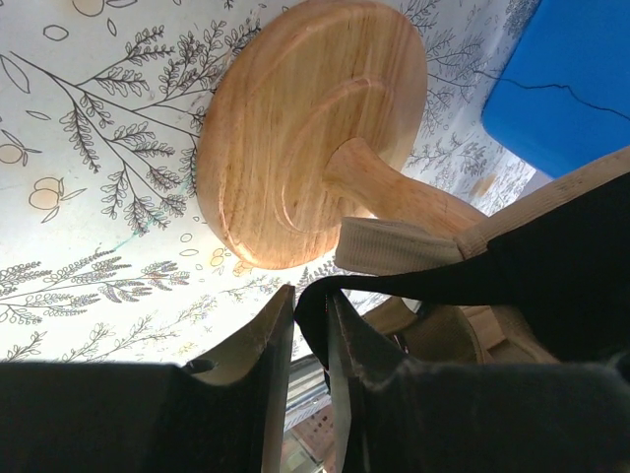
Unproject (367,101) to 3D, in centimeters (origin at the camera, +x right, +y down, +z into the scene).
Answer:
(2.5, -7.1, 19.1)

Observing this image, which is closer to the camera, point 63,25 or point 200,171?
point 63,25

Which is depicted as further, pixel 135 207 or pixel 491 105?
pixel 491 105

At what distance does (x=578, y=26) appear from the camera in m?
0.293

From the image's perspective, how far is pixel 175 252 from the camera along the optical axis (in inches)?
7.84

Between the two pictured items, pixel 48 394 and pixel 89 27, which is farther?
pixel 89 27

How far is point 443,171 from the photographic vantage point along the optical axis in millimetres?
387

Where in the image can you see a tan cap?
[399, 246]

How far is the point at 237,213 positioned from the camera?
7.05 inches

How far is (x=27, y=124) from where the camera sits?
0.121 metres

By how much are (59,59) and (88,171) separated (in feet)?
0.133

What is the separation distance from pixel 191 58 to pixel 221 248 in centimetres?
10.7

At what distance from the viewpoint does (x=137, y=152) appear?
15.3cm

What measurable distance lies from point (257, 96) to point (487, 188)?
46.9 cm

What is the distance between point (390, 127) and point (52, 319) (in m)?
0.197

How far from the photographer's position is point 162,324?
0.226 m

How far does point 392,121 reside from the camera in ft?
0.717

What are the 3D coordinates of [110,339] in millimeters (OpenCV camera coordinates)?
(-111, 52, 204)
